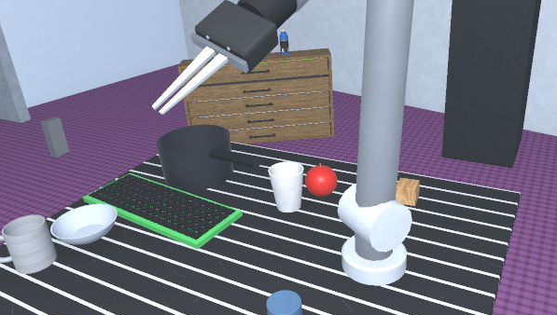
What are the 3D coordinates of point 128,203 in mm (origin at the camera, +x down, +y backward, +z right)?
(99, -1041, -321)

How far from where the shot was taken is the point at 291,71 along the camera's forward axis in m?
2.836

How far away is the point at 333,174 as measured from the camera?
1.010m

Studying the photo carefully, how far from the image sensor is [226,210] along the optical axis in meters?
0.988

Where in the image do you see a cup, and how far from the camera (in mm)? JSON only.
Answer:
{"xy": [286, 185], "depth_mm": 950}

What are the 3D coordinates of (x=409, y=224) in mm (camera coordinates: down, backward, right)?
(104, -750, 204)

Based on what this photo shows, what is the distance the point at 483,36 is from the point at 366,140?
6.206ft

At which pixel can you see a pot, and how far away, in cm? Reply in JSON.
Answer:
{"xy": [201, 163], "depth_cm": 107.5}

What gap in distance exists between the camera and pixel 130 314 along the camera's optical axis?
762 millimetres

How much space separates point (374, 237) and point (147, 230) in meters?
0.475

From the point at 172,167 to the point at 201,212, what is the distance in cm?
15.4

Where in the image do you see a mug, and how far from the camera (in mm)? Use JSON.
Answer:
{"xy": [27, 246], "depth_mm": 857}

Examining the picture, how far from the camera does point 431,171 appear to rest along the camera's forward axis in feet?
8.278

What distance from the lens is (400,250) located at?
790 mm

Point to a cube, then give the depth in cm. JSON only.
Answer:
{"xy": [408, 191], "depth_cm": 95.9}

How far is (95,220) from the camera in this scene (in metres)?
1.007

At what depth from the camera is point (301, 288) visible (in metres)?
0.781

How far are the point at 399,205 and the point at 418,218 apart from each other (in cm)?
22.6

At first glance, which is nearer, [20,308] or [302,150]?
[20,308]
